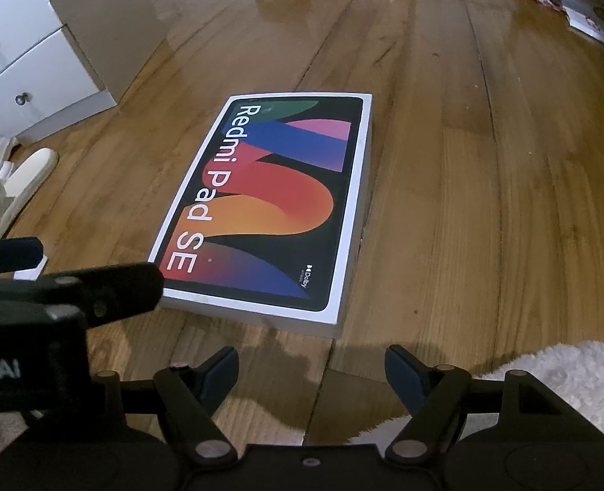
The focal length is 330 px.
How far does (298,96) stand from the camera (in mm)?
375

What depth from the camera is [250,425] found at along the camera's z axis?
244mm

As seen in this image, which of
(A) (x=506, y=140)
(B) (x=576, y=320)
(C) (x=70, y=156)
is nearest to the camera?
(B) (x=576, y=320)

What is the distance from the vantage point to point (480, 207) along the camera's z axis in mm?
311

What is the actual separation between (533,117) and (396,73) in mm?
214

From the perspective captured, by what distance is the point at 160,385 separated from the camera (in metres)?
0.079

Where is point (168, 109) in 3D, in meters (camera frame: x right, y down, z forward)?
(-0.217, -0.226, 0.479)

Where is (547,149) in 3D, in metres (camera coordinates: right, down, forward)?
(0.321, -0.136, 0.338)

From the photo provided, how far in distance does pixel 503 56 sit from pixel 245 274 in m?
0.592

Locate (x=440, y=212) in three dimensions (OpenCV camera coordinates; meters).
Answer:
(0.139, -0.035, 0.315)

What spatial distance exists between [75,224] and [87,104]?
0.281 meters

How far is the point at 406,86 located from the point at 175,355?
17.67 inches

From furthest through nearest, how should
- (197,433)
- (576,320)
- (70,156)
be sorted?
(70,156), (576,320), (197,433)

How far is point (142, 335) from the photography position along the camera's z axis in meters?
0.297

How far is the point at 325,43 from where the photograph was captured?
51.2 cm

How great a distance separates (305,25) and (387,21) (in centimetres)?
16.2

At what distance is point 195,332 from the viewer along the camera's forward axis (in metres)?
0.291

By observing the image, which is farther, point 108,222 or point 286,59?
point 286,59

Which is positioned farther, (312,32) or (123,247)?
(312,32)

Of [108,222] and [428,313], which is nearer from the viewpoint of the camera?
[428,313]

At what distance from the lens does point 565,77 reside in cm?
42.3

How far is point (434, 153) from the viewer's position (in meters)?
0.353

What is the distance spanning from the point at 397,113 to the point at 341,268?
0.252 m
